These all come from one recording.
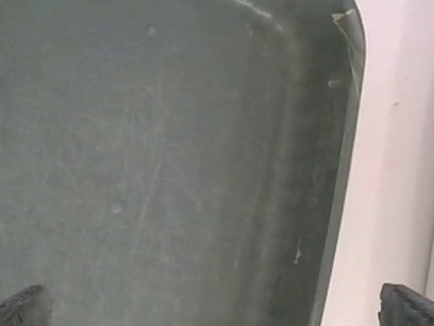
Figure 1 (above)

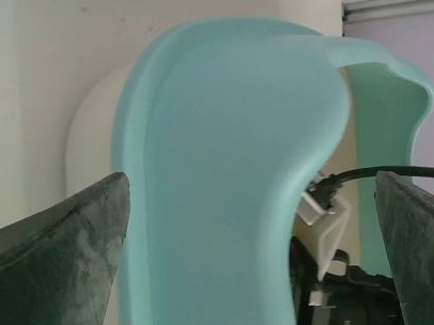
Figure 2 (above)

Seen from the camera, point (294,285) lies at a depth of 0.245 m.
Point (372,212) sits 0.440 m from the camera.
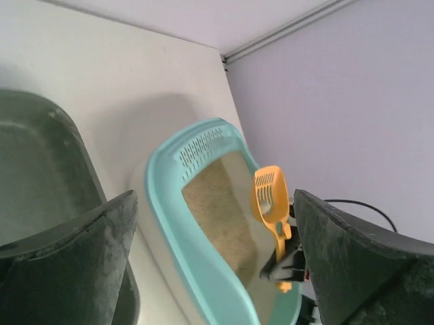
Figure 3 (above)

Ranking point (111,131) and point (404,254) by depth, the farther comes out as point (111,131).
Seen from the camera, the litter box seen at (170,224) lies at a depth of 0.403 m.
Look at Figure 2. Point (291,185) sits 0.179 m from the camera.
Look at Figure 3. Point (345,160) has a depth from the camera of 0.827 m.
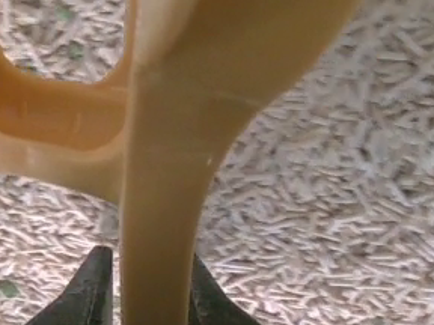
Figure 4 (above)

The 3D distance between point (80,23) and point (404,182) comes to 0.076 m.
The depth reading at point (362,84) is 0.120 m.
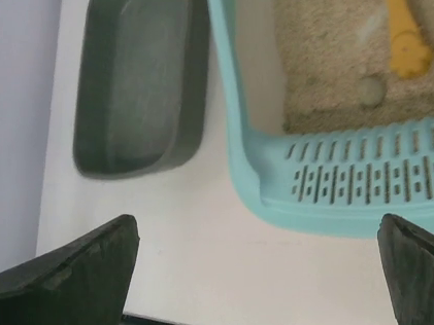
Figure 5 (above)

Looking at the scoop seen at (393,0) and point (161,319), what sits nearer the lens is the scoop seen at (393,0).
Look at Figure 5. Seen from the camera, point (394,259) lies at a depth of 0.125 m.
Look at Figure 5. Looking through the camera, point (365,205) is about 0.284 m away.
